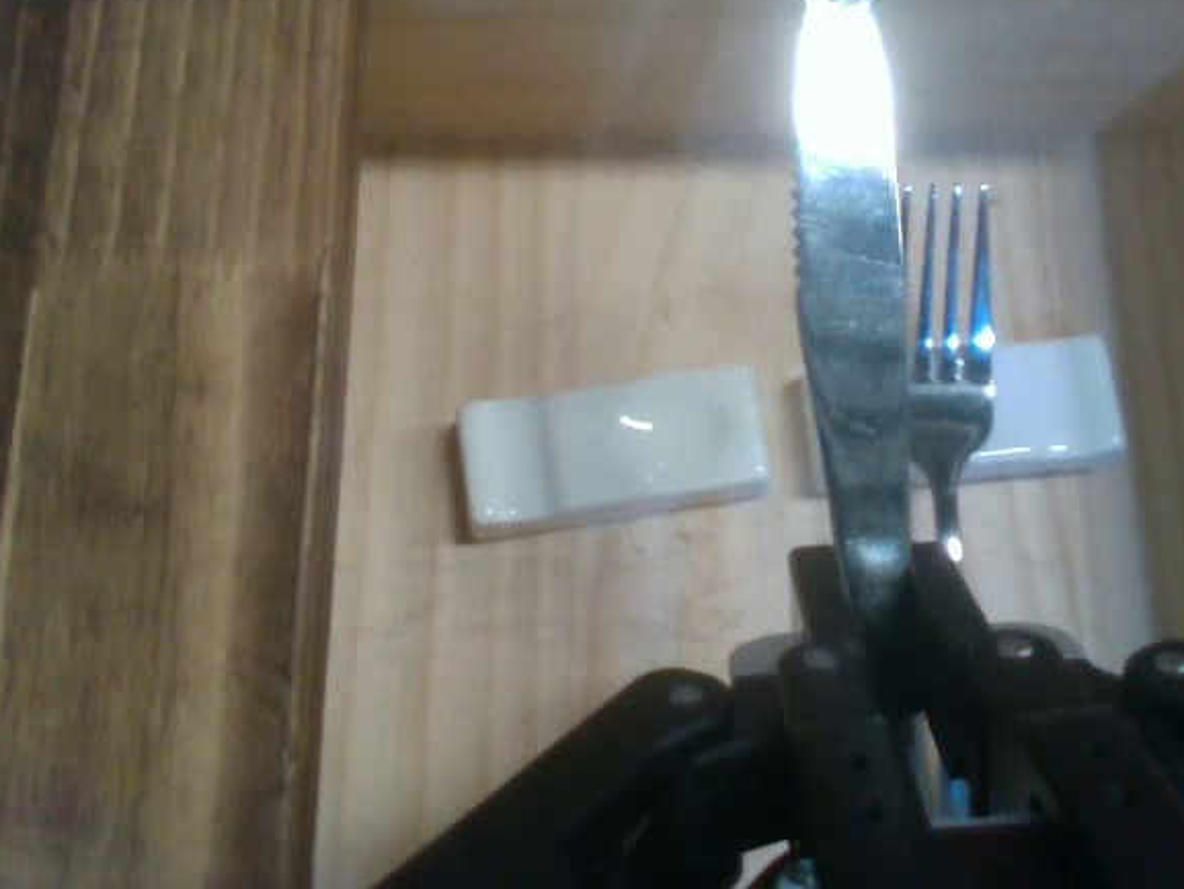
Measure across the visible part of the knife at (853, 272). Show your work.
Real span ~ 1.4 cm
Edges: (796, 275), (905, 270)
Apparent span = sqrt((905 - 796)**2 + (275 - 270)**2) = 109 px
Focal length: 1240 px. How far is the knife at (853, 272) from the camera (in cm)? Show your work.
Depth = focal length * real span / apparent span = 1240 * 1.4 / 109 = 15.9 cm
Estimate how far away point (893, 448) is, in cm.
16.8
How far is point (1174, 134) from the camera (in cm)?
32.9
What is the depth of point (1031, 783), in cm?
11.1
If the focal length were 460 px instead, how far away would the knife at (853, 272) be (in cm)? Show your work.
Depth = focal length * real span / apparent span = 460 * 1.4 / 109 = 5.9 cm
